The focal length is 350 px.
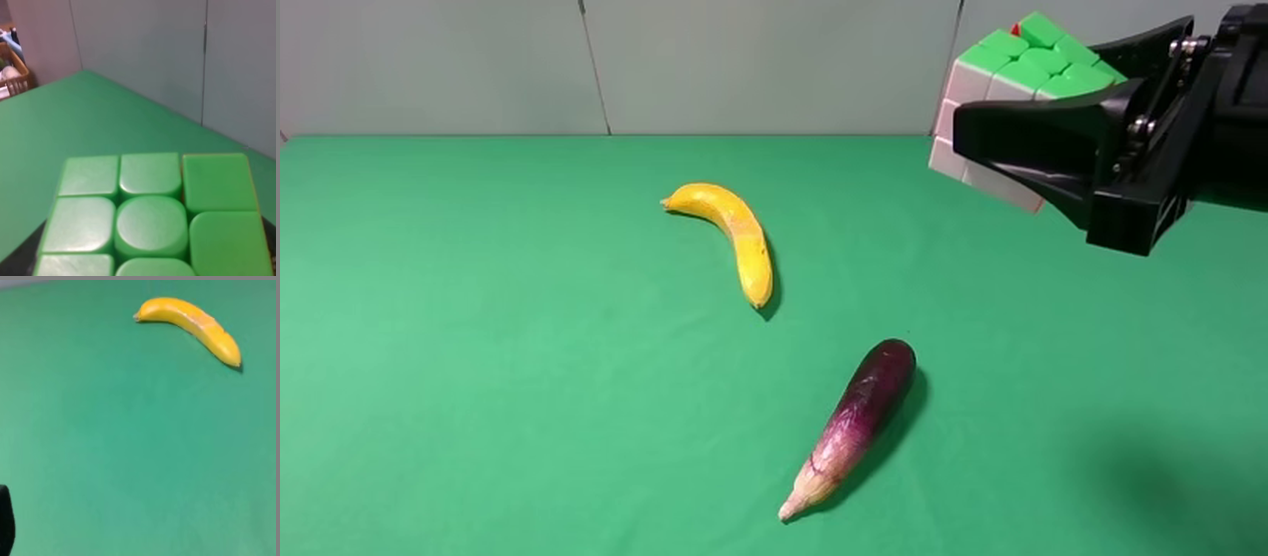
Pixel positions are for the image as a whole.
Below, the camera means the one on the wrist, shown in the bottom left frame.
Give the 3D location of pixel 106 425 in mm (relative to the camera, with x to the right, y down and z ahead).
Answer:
(-40, 10, 447)

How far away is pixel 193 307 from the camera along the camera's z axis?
553 millimetres

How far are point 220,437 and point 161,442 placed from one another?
76 millimetres

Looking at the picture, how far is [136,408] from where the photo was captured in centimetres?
46.5

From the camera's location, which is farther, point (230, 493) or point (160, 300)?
point (160, 300)

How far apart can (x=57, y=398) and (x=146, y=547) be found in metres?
0.224

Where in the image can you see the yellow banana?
(192,326)

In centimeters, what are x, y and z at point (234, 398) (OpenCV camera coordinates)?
(13.4, -2.7, 48.3)

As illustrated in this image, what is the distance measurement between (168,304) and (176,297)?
6.3 cm

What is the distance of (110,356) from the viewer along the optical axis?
1.701 feet

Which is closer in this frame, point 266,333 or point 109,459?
point 109,459

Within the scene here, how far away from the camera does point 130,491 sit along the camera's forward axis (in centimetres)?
39.7

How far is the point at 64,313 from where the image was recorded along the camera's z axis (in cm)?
56.8

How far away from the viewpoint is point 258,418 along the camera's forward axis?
0.464 meters

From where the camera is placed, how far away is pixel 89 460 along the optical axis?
16.40 inches

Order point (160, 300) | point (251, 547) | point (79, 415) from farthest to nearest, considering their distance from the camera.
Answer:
point (160, 300), point (79, 415), point (251, 547)

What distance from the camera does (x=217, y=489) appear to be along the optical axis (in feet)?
1.321

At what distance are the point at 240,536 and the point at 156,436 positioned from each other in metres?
0.149
